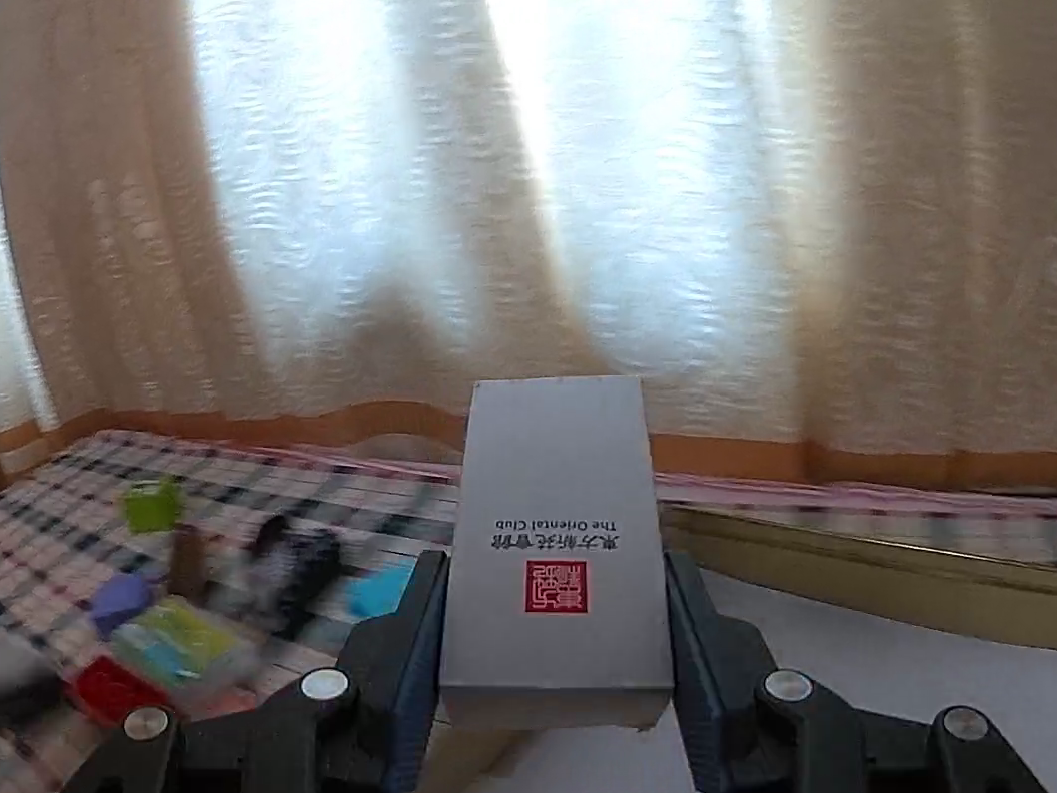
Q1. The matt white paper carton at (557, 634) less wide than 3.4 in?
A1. Yes

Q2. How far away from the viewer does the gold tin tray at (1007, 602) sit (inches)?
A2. 8.2 in

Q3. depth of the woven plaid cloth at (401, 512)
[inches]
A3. 16.1 in

